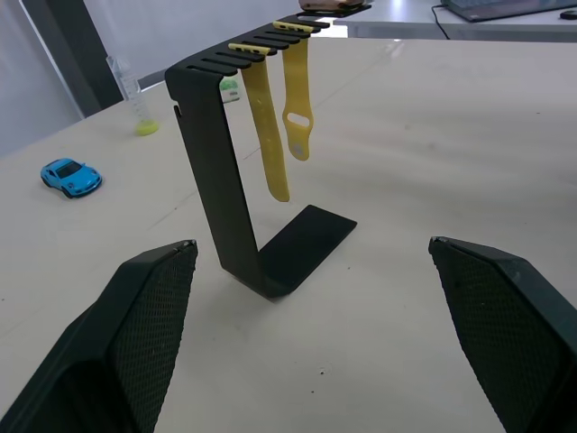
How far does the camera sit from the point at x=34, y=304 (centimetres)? About 30.5 centimetres.
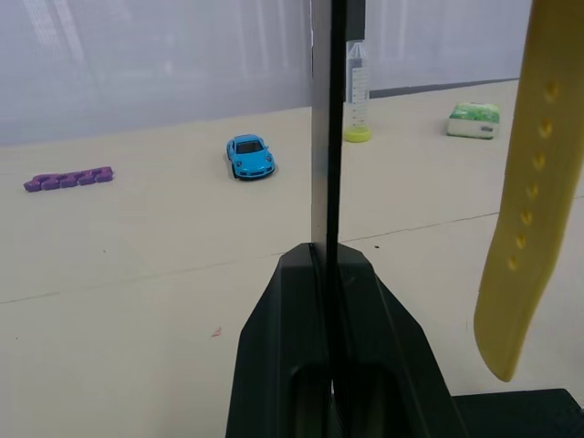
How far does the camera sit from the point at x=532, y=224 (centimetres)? About 7.7 centimetres.
